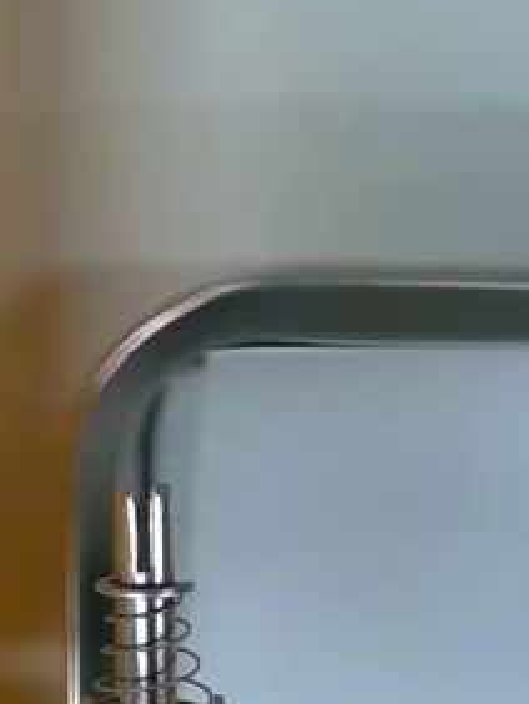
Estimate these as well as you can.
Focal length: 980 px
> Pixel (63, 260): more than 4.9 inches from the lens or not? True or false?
True.
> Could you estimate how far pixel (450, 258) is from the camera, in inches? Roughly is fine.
The depth is 9 inches.
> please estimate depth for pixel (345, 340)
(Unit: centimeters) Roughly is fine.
The depth is 20 centimeters.
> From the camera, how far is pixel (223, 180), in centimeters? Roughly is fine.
Estimated at 21 centimeters.
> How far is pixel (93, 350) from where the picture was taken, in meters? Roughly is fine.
0.21 meters or so.
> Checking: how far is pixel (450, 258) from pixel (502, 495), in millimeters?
Around 61 millimeters, point to point.
